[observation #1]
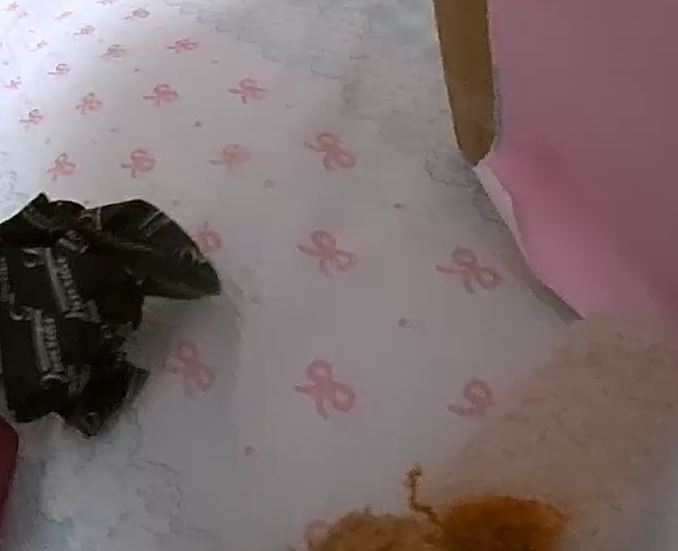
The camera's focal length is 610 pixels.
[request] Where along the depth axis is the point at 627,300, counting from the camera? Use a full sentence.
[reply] The point at 627,300 appears at a camera distance of 0.113 meters.
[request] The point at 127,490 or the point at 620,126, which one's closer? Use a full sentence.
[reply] Of the point at 620,126 and the point at 127,490, the camera is closer to the point at 620,126.
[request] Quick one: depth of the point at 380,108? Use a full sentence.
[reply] Relative to the camera, the point at 380,108 sits at a depth of 0.189 meters.
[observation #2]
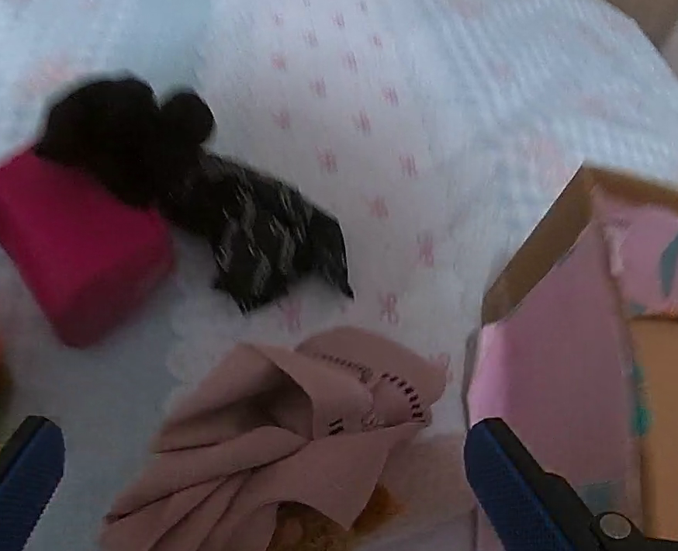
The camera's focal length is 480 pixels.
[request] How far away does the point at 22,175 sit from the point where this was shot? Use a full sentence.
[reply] The point at 22,175 sits 0.177 meters from the camera.
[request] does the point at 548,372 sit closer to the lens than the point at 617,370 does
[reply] no
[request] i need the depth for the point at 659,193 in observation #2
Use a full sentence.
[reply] The point at 659,193 in observation #2 sits 0.150 meters from the camera.
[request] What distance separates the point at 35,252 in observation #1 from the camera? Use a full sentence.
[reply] The camera is separated from the point at 35,252 in observation #1 by 0.141 meters.
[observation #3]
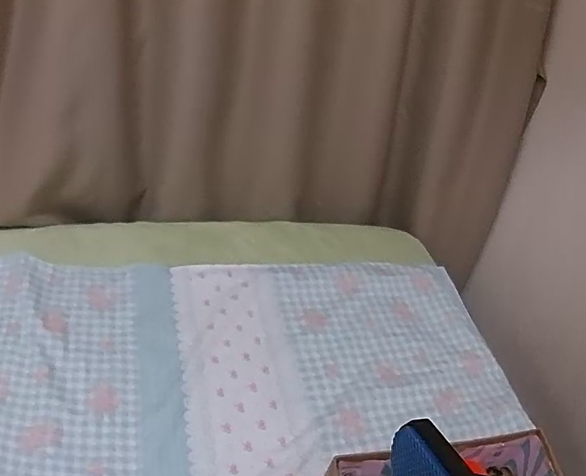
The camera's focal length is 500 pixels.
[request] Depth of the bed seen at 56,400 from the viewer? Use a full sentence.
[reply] Looking through the camera, the bed seen at 56,400 is about 0.600 meters away.
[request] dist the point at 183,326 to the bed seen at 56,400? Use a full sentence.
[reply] The direct distance between the point at 183,326 and the bed seen at 56,400 works out to 0.231 meters.
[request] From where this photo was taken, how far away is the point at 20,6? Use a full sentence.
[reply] The image puts the point at 20,6 at a depth of 0.660 meters.
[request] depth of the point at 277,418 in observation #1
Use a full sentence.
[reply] Measured from the camera, the point at 277,418 in observation #1 is 0.138 meters away.
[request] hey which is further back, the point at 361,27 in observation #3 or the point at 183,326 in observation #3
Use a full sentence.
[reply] Comparing the point at 361,27 in observation #3 with the point at 183,326 in observation #3, the object at greater depth is the point at 361,27 in observation #3.
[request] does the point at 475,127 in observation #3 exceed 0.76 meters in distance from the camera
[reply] yes
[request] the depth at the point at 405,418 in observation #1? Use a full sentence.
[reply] The distance between the lens and the point at 405,418 in observation #1 is 0.131 meters.
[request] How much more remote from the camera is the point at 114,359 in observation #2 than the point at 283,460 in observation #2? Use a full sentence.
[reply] The point at 114,359 in observation #2 sits deeper in the scene than the point at 283,460 in observation #2, by 0.057 meters.
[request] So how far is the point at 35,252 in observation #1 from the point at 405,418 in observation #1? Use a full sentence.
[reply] Taking depth into account, the point at 35,252 in observation #1 and the point at 405,418 in observation #1 are 0.100 meters apart.
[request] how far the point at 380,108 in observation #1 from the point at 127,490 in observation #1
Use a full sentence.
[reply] Between the point at 380,108 in observation #1 and the point at 127,490 in observation #1, the distance is 0.134 meters.
